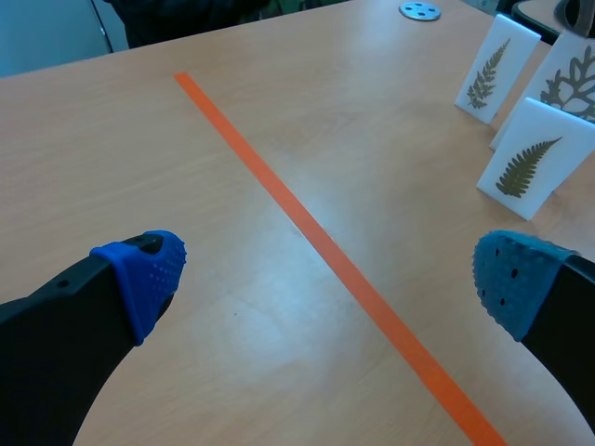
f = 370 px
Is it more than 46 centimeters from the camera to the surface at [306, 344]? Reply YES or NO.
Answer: NO
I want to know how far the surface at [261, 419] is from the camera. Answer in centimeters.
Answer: 24.5 centimeters
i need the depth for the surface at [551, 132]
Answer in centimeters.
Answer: 31.3 centimeters
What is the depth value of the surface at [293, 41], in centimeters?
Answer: 54.9 centimeters
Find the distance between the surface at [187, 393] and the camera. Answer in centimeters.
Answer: 25.2 centimeters
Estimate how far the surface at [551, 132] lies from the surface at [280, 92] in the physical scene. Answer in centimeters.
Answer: 30.3 centimeters
